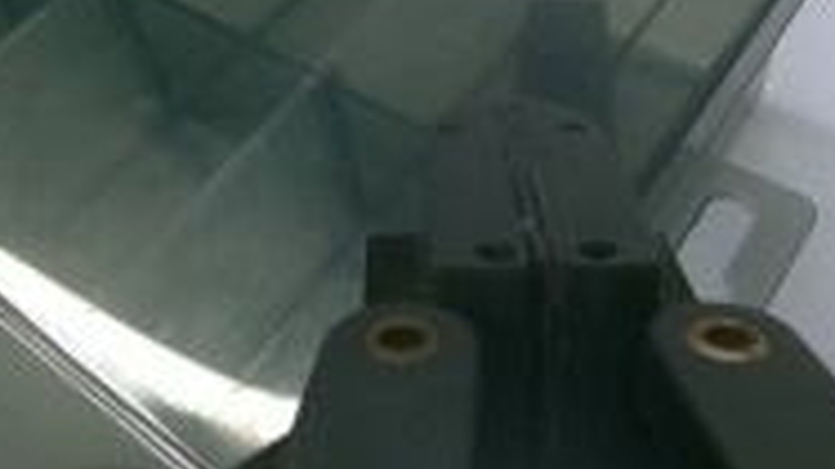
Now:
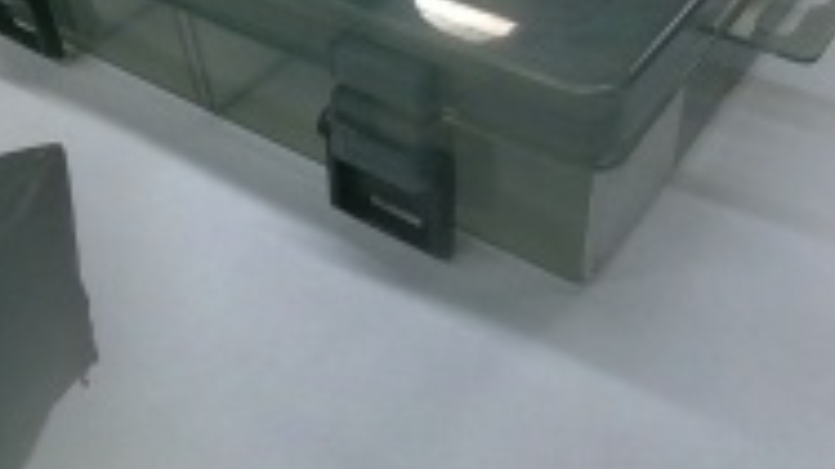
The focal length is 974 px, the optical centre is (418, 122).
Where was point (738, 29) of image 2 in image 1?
hidden
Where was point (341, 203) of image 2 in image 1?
out of view
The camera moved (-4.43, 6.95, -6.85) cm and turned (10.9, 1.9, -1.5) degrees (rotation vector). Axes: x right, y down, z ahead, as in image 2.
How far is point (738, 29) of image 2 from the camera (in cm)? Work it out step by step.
Match in image 1: hidden, so can't triangulate
Depth ≈ 17.8 cm
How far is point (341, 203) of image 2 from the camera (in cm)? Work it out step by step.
Match in image 1: out of view, so can't triangulate
Depth ≈ 18.7 cm
